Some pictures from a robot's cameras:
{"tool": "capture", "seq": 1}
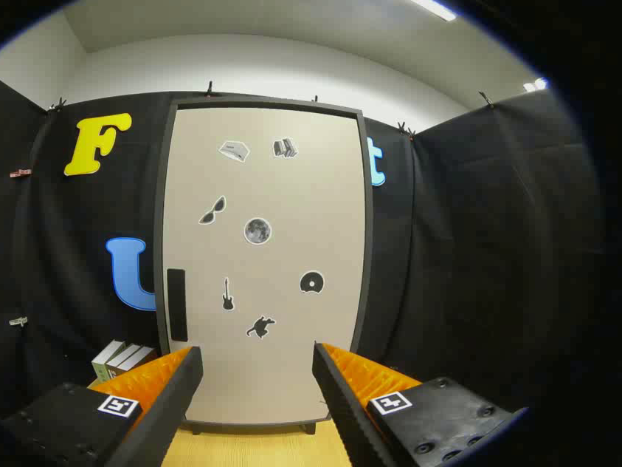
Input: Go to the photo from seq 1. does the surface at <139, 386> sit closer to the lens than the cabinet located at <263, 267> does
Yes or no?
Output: yes
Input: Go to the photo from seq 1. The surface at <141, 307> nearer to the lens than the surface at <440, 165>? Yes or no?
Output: yes
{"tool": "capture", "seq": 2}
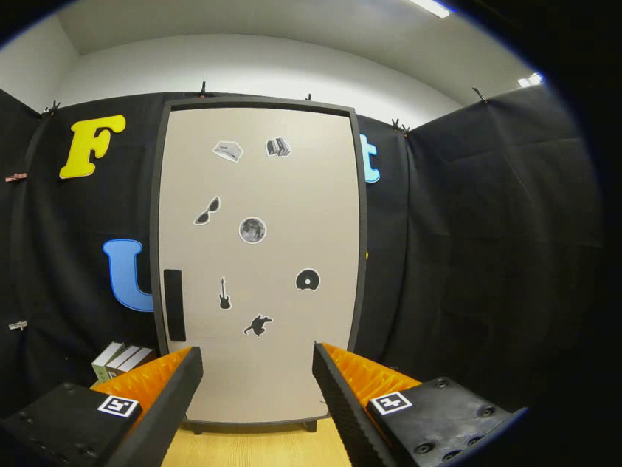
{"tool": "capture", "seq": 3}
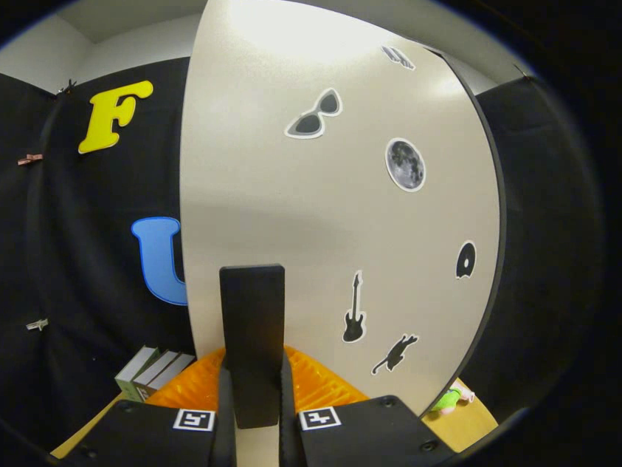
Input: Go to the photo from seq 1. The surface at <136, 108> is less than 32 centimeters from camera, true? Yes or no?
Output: no
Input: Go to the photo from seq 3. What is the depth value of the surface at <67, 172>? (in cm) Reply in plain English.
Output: The surface at <67, 172> has a depth from the camera of 46.9 centimeters.
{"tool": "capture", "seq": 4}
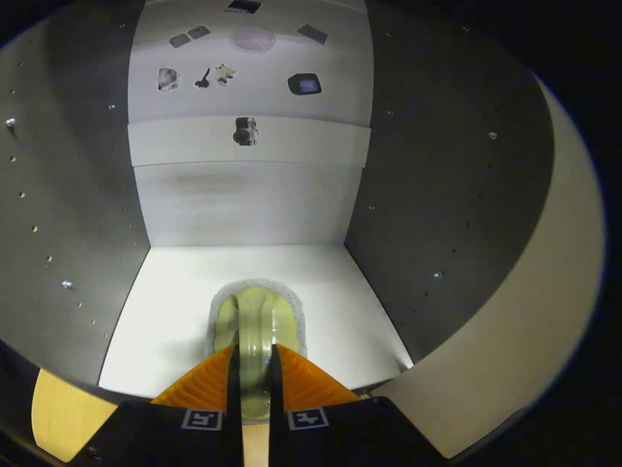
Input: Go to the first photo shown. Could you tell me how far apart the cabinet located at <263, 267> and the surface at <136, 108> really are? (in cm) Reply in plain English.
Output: The segment joining the cabinet located at <263, 267> and the surface at <136, 108> has a length of 94.2 centimeters.
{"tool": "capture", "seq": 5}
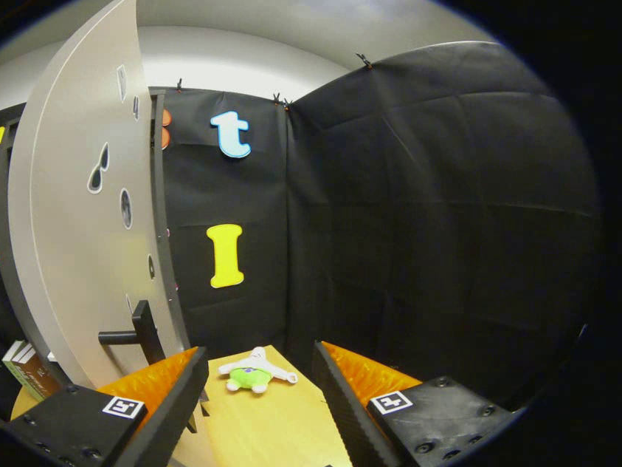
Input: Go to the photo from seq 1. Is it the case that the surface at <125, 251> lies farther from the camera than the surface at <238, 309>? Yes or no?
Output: yes
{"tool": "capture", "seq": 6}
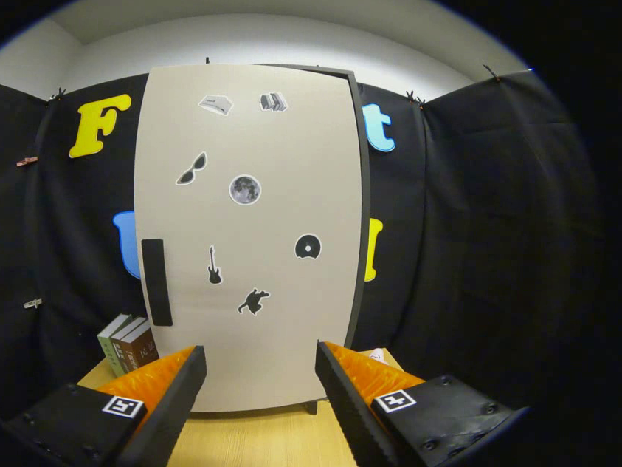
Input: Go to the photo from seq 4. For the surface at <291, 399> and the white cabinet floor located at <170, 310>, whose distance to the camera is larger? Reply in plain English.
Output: Between the surface at <291, 399> and the white cabinet floor located at <170, 310>, the object deeper in the scene is the white cabinet floor located at <170, 310>.
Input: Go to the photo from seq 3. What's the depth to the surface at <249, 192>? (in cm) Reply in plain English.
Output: In camera coordinates, the surface at <249, 192> has a depth of 14.3 centimeters.
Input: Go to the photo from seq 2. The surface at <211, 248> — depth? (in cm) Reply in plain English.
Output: The range from the camera to the surface at <211, 248> is 36.8 centimeters.
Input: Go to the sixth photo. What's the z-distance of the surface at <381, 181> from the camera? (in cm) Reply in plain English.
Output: Judging by eye, the surface at <381, 181> is 96.6 centimeters from the camera.
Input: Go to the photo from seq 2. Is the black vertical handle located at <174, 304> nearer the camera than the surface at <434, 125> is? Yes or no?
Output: yes
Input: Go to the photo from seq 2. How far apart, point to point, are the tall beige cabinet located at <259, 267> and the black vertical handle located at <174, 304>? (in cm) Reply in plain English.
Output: The distance from the tall beige cabinet located at <259, 267> to the black vertical handle located at <174, 304> is 16.6 centimeters.
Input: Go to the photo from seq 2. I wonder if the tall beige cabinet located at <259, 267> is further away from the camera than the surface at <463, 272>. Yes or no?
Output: no
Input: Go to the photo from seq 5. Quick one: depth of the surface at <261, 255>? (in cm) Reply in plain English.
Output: Relative to the camera, the surface at <261, 255> sits at a depth of 101.0 centimeters.
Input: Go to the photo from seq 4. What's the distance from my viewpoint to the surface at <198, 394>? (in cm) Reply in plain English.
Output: The surface at <198, 394> appears at a camera distance of 7.0 centimeters.
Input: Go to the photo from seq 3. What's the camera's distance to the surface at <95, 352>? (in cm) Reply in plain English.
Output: The surface at <95, 352> sits 46.4 centimeters from the camera.
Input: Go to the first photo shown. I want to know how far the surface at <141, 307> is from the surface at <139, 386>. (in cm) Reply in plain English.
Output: Between the surface at <141, 307> and the surface at <139, 386>, the distance is 80.7 centimeters.
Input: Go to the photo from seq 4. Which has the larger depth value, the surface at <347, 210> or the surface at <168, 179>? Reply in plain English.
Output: Between the surface at <168, 179> and the surface at <347, 210>, the one that lies farther from the camera is the surface at <347, 210>.
